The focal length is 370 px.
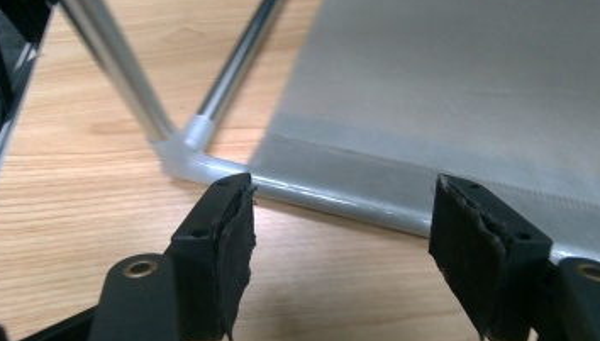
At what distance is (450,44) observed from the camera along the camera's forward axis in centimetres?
18.4

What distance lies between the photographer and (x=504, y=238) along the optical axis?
70mm

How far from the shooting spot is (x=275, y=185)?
0.483ft

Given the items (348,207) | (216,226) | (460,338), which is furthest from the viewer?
(348,207)

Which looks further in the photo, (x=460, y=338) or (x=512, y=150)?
(x=512, y=150)

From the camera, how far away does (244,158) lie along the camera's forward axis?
6.12 inches

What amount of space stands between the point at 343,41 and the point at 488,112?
0.079 metres

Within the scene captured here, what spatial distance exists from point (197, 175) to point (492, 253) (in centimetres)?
11.2

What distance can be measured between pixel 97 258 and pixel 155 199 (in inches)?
1.17

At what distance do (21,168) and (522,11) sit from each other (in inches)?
10.08

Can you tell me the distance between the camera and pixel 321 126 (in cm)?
16.2

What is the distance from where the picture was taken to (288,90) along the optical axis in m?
0.173

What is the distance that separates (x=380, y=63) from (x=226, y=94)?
0.076 metres

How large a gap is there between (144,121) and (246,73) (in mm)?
69

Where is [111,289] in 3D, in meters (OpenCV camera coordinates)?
(-0.031, 0.020, 0.061)

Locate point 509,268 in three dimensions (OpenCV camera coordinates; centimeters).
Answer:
(3.9, 1.9, 6.8)

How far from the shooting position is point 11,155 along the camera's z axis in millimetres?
162

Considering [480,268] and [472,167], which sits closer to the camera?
[480,268]

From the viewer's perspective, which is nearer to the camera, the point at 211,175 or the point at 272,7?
the point at 211,175

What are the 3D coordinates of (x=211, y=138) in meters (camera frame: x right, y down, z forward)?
(-0.039, -0.014, 0.162)

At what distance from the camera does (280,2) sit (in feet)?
0.677

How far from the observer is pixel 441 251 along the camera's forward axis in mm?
91

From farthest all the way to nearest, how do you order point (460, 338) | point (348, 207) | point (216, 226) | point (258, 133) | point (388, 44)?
point (388, 44) → point (258, 133) → point (348, 207) → point (460, 338) → point (216, 226)
